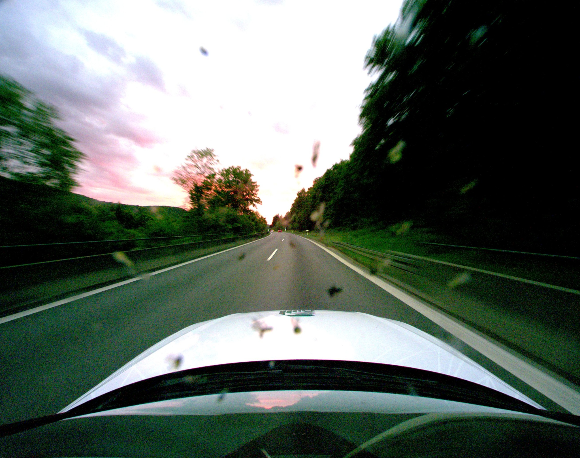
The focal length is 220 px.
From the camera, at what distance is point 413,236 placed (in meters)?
15.0

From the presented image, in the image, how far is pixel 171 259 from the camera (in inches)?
384

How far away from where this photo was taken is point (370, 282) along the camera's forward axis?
626 centimetres

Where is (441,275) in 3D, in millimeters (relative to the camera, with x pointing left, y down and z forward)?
(-2938, 943, 4316)

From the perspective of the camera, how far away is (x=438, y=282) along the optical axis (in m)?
4.40

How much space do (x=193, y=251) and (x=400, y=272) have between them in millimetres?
10426

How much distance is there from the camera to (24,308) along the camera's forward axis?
430 cm

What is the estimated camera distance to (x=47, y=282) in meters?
4.90

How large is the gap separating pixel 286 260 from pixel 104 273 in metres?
6.94

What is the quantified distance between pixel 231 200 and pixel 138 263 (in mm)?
35056

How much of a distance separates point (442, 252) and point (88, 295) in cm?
1375

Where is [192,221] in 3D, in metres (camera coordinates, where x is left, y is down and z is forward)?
(15.06, -0.84, 32.13)

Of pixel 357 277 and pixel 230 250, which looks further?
pixel 230 250

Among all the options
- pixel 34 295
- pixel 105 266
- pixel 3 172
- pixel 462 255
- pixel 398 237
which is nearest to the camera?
pixel 34 295

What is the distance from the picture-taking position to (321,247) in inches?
732

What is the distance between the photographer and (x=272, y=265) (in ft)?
31.0

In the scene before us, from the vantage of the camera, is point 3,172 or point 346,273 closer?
point 346,273

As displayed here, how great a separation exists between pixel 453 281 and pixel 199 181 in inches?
1292

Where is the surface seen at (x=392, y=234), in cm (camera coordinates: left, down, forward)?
(-772, 51, 1703)

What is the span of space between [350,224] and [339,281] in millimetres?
25729

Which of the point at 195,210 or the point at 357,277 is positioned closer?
the point at 357,277

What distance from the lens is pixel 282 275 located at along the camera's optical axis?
744cm

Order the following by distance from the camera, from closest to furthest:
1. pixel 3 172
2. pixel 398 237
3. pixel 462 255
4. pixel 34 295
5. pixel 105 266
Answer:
pixel 34 295
pixel 105 266
pixel 462 255
pixel 398 237
pixel 3 172
